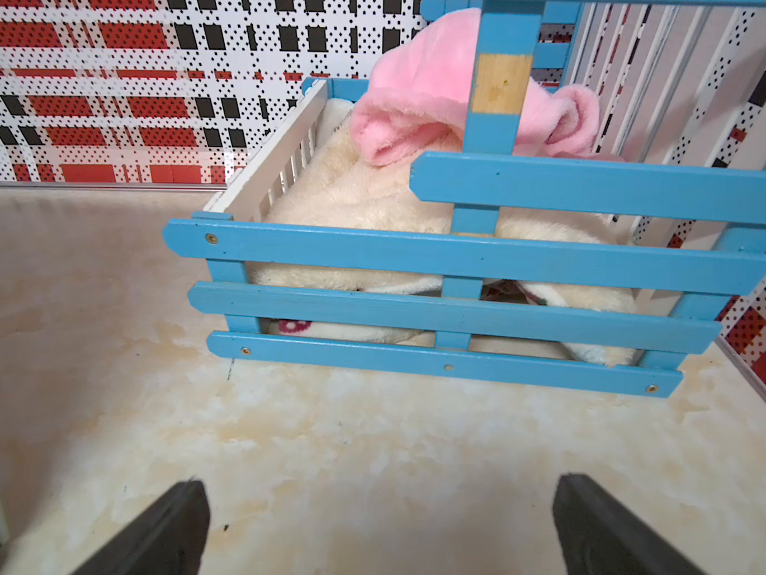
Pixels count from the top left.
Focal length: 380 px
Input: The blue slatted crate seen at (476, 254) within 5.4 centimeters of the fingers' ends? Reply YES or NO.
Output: NO
